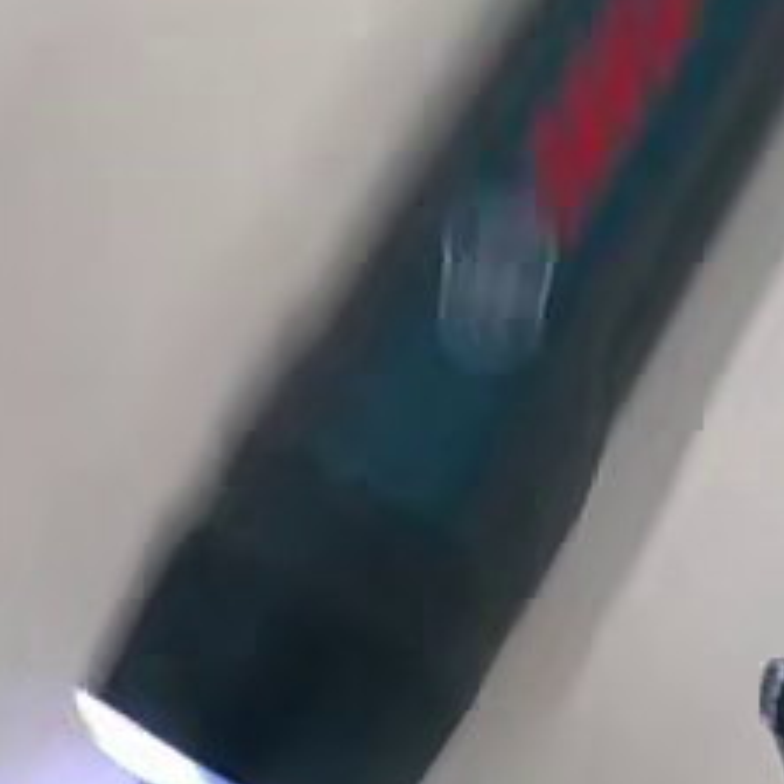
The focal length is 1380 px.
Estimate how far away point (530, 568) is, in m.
0.133
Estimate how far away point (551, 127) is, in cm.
13.6
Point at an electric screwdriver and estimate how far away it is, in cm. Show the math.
Position in the image: (320, 621)
Opposite edges: (278, 376), (555, 554)
Span in the image = √((555 − 278)² + (554 − 376)²) = 329 px
Real span ≈ 3.3 cm
Distance = focal length × real span ÷ span in the image = 1380 × 3.3 ÷ 329 = 13.8 cm
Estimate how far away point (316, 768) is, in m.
0.126
